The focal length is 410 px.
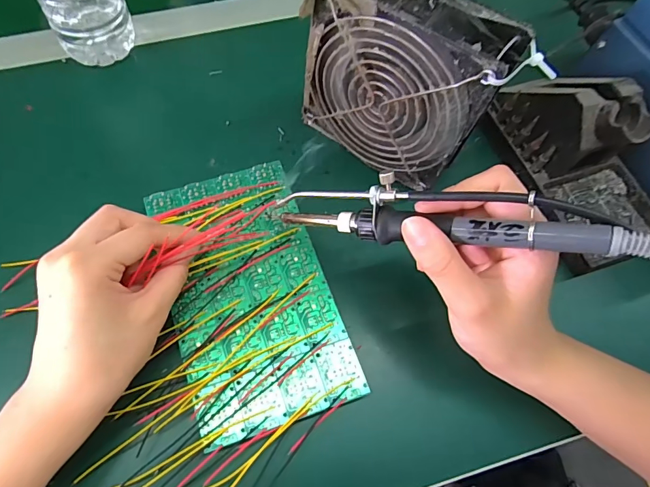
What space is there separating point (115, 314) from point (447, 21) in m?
0.24

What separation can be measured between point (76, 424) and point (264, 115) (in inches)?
10.17

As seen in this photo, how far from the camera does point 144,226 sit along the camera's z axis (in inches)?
8.78

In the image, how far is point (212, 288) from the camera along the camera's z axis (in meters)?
0.27

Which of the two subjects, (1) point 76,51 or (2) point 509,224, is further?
(1) point 76,51

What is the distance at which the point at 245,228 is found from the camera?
285 millimetres

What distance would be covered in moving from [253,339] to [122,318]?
8.1cm

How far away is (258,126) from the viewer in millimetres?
339

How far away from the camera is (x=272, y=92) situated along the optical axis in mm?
352

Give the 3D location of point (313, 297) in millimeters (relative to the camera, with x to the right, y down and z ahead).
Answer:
(-9, 36, 270)

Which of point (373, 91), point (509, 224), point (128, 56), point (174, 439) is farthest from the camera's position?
point (128, 56)

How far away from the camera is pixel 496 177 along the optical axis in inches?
8.58

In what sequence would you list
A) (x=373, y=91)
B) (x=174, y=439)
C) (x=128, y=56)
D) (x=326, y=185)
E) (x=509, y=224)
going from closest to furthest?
(x=509, y=224), (x=174, y=439), (x=373, y=91), (x=326, y=185), (x=128, y=56)

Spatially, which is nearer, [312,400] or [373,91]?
[312,400]

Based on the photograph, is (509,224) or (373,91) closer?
(509,224)

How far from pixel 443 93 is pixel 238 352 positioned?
0.20m

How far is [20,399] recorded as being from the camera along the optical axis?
0.20 metres

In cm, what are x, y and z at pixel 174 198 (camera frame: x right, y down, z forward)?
(-10.9, -3.2, 28.7)

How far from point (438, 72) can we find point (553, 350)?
0.17 meters

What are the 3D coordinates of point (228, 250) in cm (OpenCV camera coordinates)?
(-6.7, 0.5, 27.6)

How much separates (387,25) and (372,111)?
0.202ft

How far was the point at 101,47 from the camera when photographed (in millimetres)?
345

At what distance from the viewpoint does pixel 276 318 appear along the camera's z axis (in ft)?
0.86
